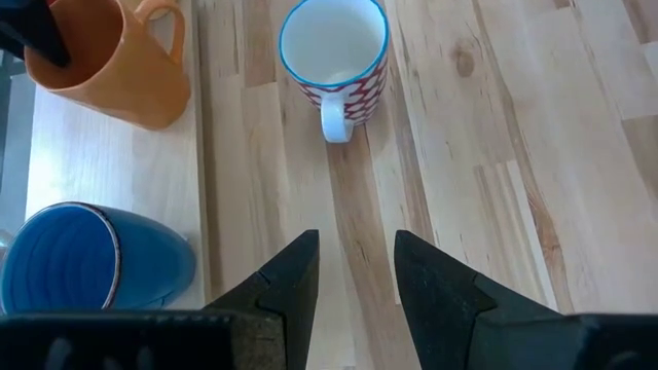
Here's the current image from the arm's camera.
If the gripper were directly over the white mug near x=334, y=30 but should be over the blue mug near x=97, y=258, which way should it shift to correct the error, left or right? left
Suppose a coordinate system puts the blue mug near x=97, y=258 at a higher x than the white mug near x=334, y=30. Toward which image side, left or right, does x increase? left
